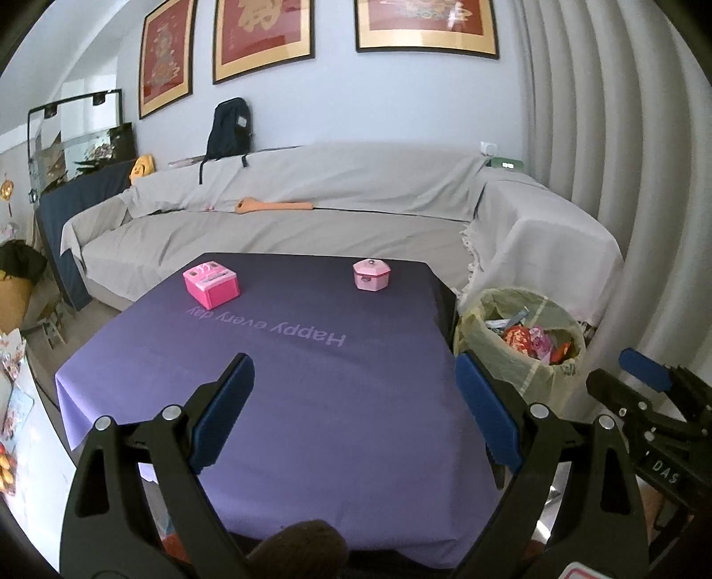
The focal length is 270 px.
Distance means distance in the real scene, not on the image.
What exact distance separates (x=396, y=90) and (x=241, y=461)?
1430 millimetres

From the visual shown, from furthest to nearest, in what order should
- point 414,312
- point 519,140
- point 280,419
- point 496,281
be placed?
point 519,140 > point 496,281 > point 414,312 > point 280,419

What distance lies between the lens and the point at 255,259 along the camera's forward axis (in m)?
0.623

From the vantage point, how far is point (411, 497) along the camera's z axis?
6.93 inches

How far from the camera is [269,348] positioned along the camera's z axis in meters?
0.349

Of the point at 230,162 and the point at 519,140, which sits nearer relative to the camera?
the point at 519,140

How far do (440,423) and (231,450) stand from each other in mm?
211

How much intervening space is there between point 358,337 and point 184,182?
5.138 feet

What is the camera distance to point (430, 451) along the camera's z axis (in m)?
0.216

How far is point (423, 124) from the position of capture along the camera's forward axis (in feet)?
3.663

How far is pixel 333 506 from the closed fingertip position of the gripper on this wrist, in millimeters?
155

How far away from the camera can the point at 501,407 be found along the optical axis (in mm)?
72

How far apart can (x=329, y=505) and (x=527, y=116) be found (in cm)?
147.4

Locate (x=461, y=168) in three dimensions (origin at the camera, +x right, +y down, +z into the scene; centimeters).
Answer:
(42.7, -46.2, 95.2)

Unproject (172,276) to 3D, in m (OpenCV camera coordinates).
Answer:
(-0.433, -0.020, 0.552)

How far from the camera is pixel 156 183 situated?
4.569ft

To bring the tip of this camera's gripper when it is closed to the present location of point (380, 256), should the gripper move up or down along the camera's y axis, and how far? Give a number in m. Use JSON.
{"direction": "up", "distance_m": 0.108}

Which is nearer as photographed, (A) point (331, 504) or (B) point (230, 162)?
(A) point (331, 504)

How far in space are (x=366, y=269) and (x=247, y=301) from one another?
0.220 m

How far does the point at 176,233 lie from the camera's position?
1.004 metres

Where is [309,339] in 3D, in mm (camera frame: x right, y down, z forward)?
(-60, 75, 369)

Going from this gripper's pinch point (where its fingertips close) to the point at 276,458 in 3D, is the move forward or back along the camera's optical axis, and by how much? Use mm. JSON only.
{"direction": "forward", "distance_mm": 79}

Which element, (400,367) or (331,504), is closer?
(331,504)

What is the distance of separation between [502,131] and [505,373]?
3.971 feet

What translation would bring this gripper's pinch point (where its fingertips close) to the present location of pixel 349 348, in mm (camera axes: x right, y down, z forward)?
(-5, 48, 221)

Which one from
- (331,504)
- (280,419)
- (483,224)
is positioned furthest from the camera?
(483,224)

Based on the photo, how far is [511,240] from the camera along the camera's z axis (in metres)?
0.464
